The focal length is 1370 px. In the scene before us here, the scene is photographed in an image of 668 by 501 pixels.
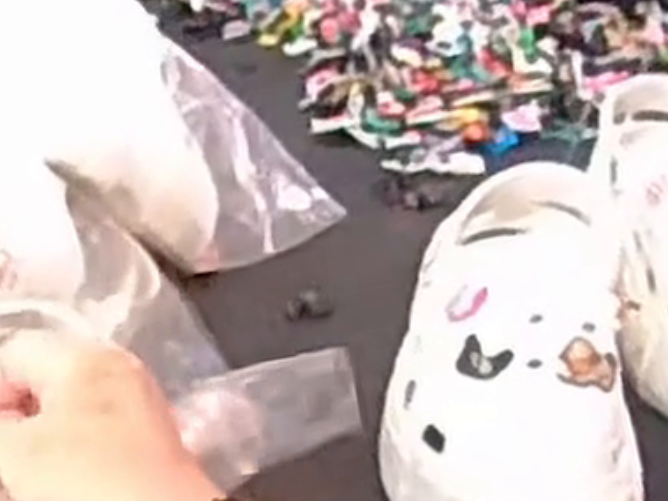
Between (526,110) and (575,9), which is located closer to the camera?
(526,110)

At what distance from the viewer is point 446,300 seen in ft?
2.226

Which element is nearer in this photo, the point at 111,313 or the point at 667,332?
the point at 111,313

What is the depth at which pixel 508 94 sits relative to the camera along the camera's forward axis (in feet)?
3.765

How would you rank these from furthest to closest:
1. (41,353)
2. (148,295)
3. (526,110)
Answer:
(526,110) > (148,295) > (41,353)

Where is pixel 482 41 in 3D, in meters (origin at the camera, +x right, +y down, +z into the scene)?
(0.128, -0.182, 1.215)

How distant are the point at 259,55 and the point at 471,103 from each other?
0.223 metres

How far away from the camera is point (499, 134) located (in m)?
1.077

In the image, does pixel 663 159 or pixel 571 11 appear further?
pixel 571 11

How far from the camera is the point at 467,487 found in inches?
23.72

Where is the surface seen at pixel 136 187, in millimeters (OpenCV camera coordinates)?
(-105, -33, 723)

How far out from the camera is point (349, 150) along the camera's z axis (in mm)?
1057

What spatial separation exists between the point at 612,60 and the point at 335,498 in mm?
603

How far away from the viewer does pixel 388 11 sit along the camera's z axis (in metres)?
1.242

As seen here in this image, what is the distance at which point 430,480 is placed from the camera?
609 millimetres

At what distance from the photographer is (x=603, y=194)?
0.804 metres

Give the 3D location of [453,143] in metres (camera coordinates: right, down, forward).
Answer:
(0.090, -0.081, 1.057)

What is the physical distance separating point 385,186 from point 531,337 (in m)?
0.390

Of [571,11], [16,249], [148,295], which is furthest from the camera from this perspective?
[571,11]

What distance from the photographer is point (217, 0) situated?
134.0cm

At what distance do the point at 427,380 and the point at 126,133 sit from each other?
0.662 ft

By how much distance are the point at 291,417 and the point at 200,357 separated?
117 mm

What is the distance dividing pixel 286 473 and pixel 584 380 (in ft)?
0.700
